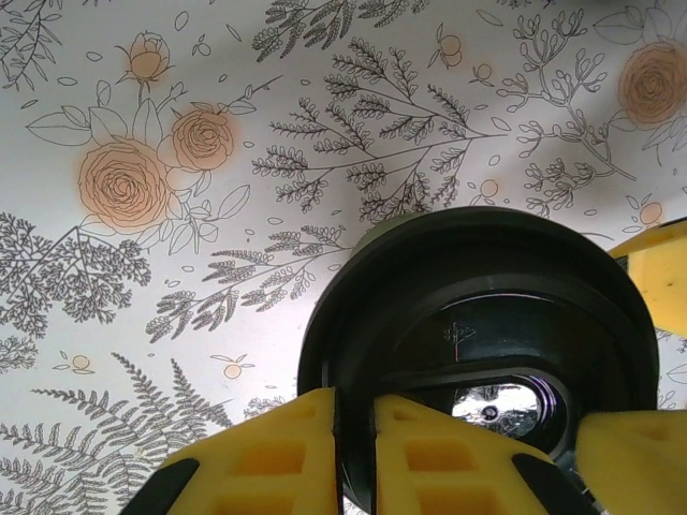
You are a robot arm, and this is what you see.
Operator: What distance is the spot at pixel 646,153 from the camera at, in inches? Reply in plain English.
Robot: The camera sees the spot at pixel 646,153 at a depth of 8.5 in.
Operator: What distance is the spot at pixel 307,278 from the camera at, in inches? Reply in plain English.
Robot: The camera sees the spot at pixel 307,278 at a depth of 8.2 in.
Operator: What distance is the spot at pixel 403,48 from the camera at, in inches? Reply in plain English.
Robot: The camera sees the spot at pixel 403,48 at a depth of 7.5 in.
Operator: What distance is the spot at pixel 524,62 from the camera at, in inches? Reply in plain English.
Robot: The camera sees the spot at pixel 524,62 at a depth of 7.8 in.
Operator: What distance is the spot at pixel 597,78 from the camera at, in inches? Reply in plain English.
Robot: The camera sees the spot at pixel 597,78 at a depth of 8.0 in.
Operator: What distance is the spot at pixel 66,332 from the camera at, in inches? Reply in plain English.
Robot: The camera sees the spot at pixel 66,332 at a depth of 7.9 in.
